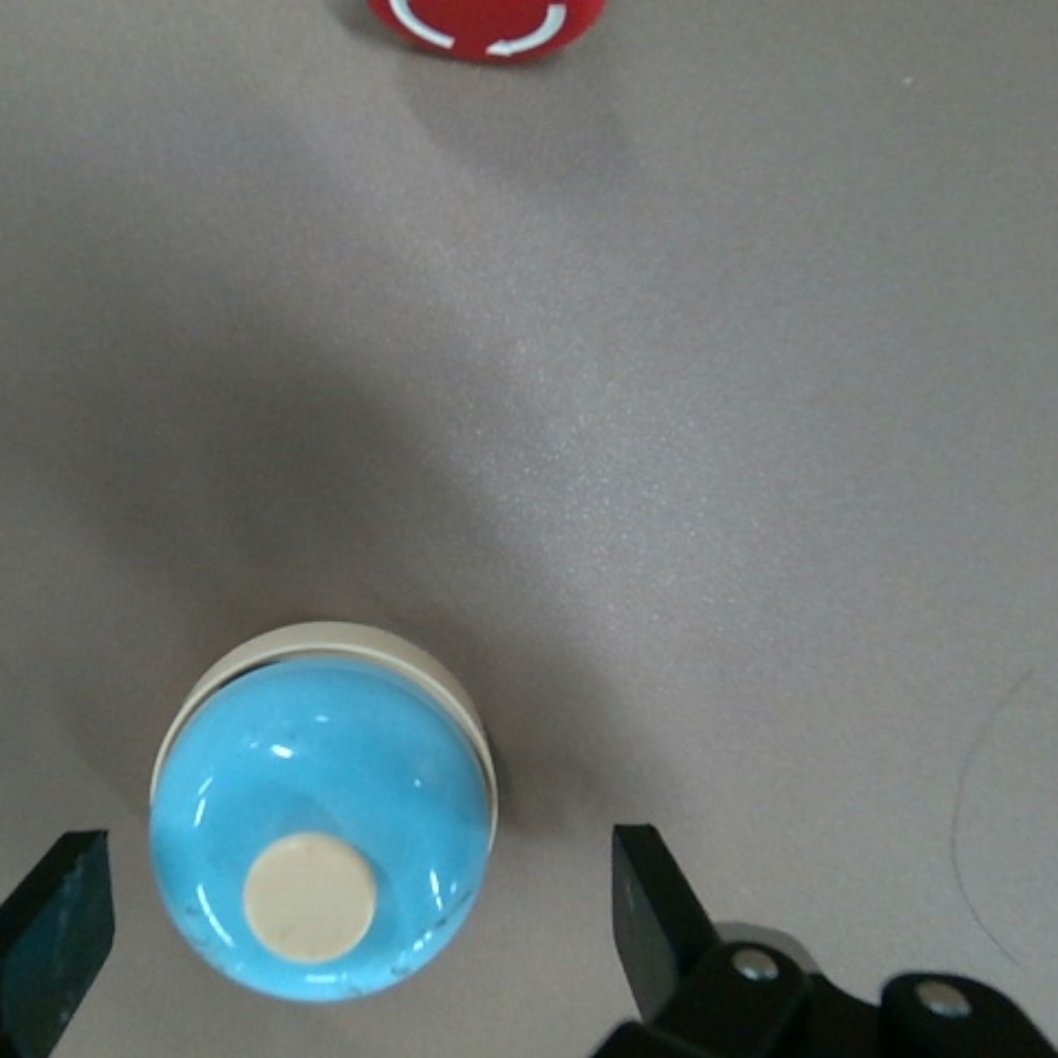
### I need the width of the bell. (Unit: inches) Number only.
2.2

